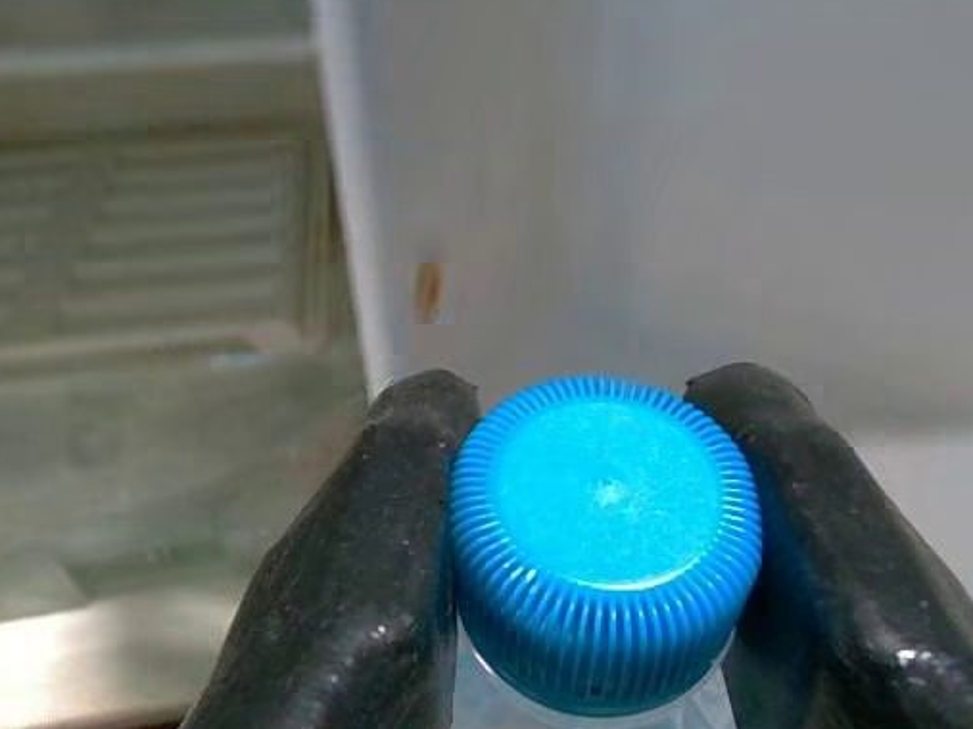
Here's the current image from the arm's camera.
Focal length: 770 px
Looking at the picture, what's the actual width of the blue cap? (Unit: millimeters) Leave out the unit.
=> 28
What's the camera depth reading for the blue cap? (Unit: millimeters) Leave out the unit.
=> 71
